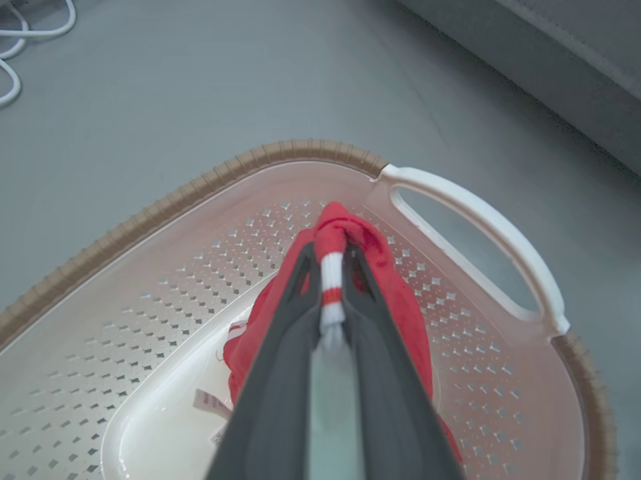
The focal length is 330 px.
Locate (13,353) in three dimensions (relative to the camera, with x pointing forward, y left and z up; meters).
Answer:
(0.170, 0.155, -0.057)

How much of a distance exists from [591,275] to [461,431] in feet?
0.76

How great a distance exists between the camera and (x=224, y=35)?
16.93 inches

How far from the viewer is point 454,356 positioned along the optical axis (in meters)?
0.21

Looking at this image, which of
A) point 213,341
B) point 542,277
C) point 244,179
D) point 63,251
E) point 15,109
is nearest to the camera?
point 542,277

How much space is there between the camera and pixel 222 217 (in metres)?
0.21

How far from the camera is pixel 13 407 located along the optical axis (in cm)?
18.9

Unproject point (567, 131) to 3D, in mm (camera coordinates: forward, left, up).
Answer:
(360, -294, 129)

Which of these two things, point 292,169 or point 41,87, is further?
point 41,87

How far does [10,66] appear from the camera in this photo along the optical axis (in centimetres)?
42.2

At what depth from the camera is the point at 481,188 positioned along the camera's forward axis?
34.8 cm

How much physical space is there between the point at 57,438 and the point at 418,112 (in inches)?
17.40

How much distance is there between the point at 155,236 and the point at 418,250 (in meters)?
0.15

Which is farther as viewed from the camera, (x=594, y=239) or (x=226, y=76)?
(x=226, y=76)

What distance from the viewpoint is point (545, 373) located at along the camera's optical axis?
14.6 cm

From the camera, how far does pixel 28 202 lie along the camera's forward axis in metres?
0.36

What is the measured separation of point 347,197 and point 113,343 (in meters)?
0.19

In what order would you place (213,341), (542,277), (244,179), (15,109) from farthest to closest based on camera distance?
1. (15,109)
2. (213,341)
3. (244,179)
4. (542,277)

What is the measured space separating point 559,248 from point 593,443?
251mm

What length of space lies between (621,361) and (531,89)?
11.02 inches

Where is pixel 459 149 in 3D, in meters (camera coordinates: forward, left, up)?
(0.365, -0.161, 0.106)

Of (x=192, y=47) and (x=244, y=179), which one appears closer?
(x=244, y=179)

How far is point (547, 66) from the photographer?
27.5 centimetres
